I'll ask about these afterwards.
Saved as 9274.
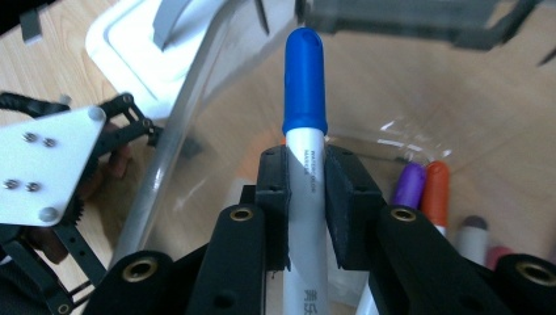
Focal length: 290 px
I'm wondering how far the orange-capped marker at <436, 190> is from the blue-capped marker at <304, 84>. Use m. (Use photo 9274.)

0.136 metres.

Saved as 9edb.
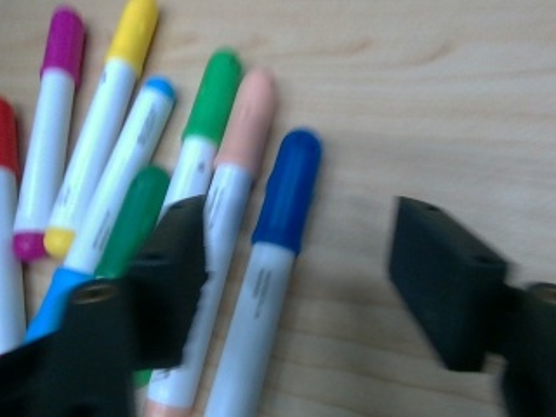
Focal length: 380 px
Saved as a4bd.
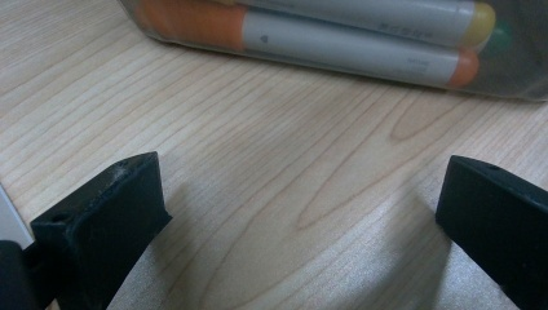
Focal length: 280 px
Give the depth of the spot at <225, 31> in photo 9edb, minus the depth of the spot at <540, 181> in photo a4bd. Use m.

0.080 metres.

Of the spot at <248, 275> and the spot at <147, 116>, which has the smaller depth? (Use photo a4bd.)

The spot at <248, 275>.

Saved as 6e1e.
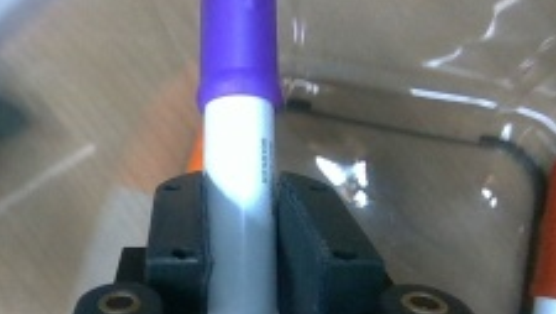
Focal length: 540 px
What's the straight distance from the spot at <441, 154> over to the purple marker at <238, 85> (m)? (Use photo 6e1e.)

0.105 metres.

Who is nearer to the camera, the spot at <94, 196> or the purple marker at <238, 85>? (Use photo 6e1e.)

The purple marker at <238, 85>.

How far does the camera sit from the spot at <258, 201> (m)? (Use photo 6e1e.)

0.104 metres.

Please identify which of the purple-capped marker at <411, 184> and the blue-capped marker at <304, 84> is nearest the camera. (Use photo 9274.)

The blue-capped marker.

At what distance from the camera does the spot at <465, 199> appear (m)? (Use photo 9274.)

0.209 metres.

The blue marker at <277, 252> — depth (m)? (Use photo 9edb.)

0.124 metres.

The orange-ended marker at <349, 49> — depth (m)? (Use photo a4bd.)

0.114 metres.

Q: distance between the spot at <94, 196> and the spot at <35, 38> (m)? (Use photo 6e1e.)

0.071 metres.

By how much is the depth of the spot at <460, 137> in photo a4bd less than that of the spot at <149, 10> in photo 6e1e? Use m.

0.097 metres.

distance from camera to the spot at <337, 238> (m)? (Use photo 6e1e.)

0.084 metres.

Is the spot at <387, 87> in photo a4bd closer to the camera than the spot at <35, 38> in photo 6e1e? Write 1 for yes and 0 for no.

1

